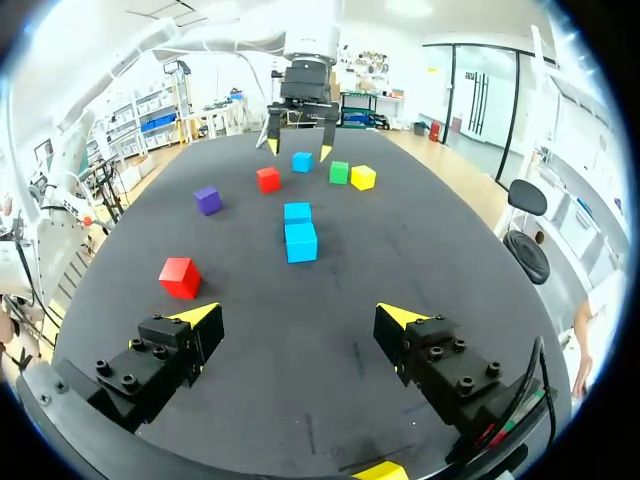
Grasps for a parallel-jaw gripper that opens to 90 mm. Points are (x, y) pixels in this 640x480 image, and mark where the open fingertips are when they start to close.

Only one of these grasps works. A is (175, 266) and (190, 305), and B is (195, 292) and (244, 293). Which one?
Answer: A

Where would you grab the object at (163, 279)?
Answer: [[156, 283], [208, 298]]

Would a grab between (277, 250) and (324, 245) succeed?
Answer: Yes

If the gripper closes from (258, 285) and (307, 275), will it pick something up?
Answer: No

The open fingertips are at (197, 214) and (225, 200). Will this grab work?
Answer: Yes

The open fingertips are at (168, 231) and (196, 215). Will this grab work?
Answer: No

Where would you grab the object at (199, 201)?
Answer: [[193, 214], [223, 196]]

